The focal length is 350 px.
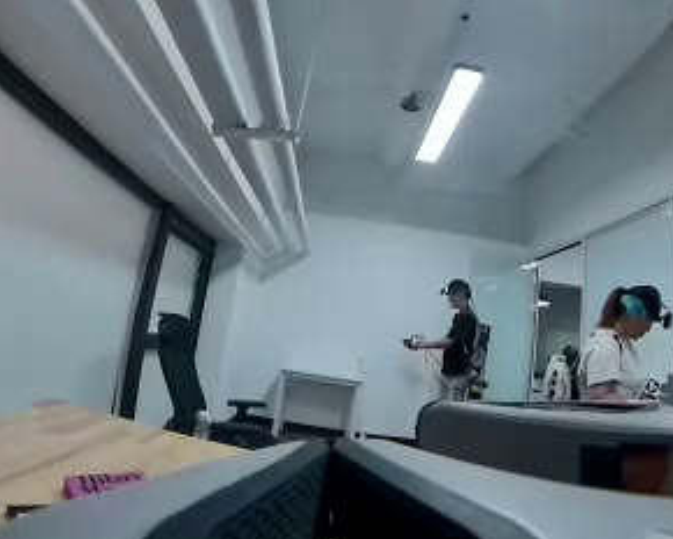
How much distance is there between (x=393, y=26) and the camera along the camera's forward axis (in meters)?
2.308

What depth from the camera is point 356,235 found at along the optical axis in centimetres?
408.6

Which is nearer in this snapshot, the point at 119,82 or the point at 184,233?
the point at 119,82

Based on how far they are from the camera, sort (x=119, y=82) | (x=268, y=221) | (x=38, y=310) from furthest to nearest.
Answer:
(x=268, y=221)
(x=38, y=310)
(x=119, y=82)

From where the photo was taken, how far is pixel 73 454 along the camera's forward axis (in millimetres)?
640

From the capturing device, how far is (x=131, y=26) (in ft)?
3.166

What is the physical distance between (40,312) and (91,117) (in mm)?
848

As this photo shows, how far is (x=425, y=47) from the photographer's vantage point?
8.090ft

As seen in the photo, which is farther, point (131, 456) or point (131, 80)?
point (131, 80)

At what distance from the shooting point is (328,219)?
4118 millimetres

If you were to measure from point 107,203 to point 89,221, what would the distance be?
16.9 centimetres

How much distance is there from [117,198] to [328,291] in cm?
257.7

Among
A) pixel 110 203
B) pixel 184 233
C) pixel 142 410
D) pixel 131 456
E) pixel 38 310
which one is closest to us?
pixel 131 456

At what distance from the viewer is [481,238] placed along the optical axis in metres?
4.166

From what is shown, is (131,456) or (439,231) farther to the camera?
(439,231)

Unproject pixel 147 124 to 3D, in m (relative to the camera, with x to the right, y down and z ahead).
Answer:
(-0.808, -0.625, 1.330)

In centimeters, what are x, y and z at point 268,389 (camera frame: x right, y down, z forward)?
(-73.9, 129.9, 363.9)

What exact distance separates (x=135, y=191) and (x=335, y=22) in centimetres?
187.8

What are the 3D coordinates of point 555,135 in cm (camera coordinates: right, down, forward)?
(235.0, -143.0, 328.4)

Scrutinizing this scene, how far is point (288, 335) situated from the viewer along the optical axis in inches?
149.02

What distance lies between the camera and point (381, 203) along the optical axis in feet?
13.770

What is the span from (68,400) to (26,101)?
138.2 cm

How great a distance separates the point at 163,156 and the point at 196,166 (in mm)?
361
